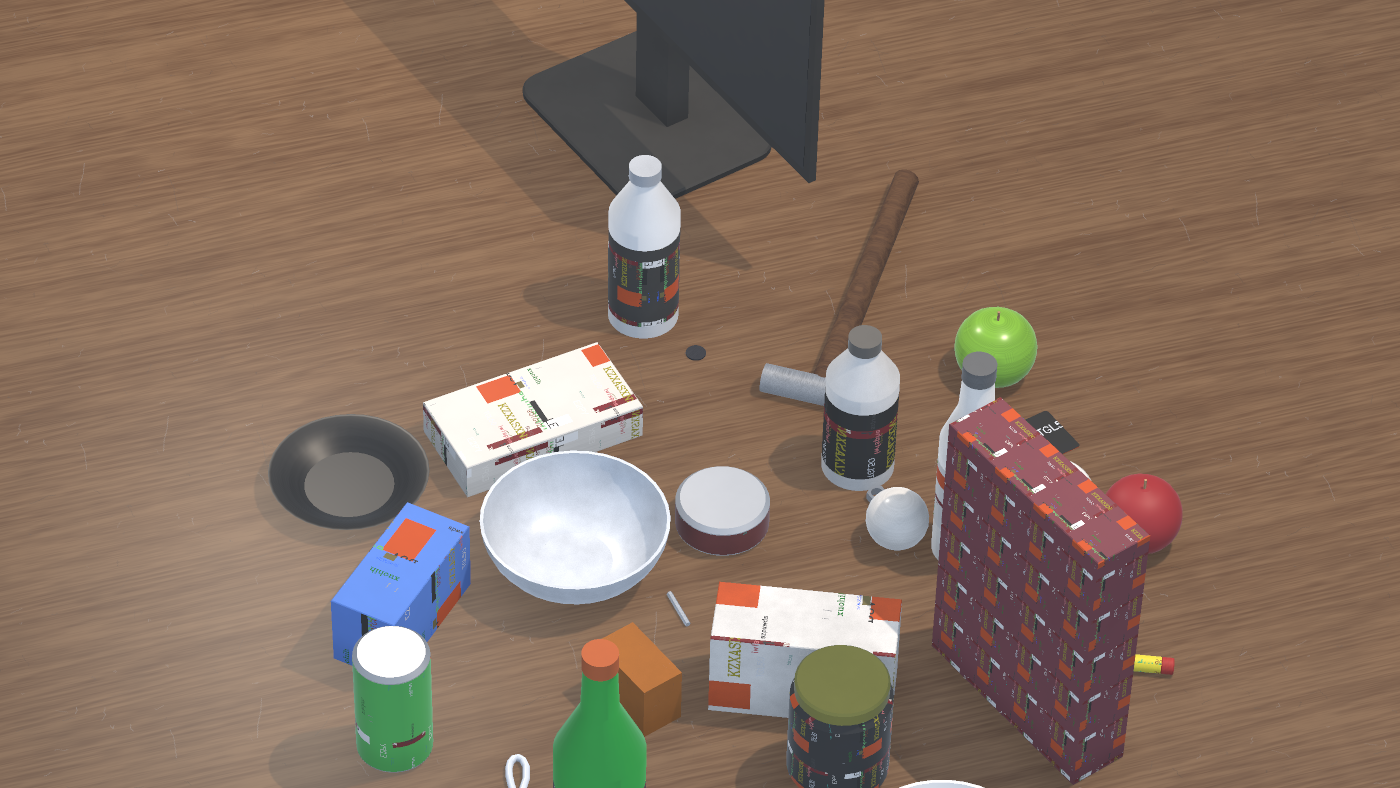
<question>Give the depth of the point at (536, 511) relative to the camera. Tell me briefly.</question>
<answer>I'd say 4.34 metres.</answer>
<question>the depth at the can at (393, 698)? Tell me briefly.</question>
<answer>4.07 metres, roughly.</answer>
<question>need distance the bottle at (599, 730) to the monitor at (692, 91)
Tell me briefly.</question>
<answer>approx 1.05 metres</answer>
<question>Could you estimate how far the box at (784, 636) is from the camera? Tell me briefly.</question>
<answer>4.13 metres from the camera.</answer>
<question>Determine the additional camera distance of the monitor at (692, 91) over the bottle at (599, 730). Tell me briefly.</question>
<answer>0.88 metres, approximately.</answer>
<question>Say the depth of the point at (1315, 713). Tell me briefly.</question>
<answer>Its depth is about 4.21 metres.</answer>
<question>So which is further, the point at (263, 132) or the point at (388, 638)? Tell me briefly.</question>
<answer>It would be the point at (263, 132).</answer>
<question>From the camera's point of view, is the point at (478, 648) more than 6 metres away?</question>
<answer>Nope</answer>
